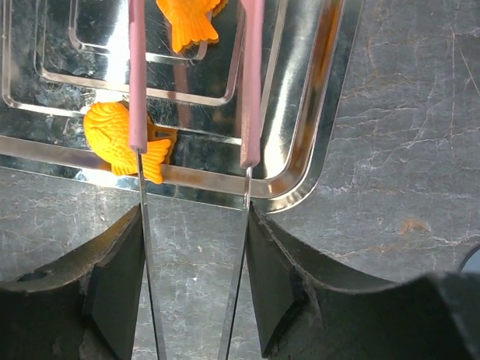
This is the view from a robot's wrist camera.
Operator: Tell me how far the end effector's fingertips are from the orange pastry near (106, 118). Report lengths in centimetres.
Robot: 9.6 cm
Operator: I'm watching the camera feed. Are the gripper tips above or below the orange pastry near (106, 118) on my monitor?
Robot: below
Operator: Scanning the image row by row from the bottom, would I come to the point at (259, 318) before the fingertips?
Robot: yes
